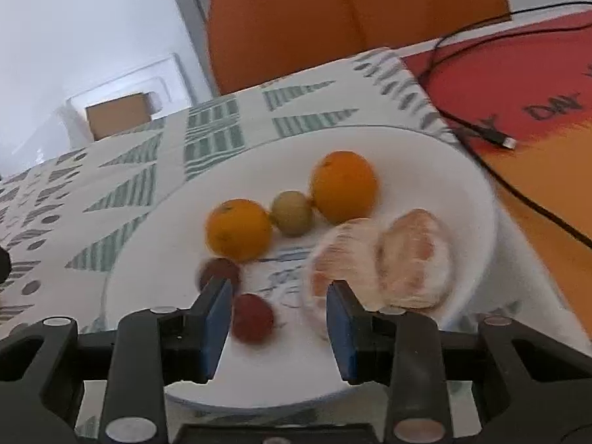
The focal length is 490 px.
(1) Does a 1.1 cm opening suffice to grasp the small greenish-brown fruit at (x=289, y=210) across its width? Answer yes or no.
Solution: no
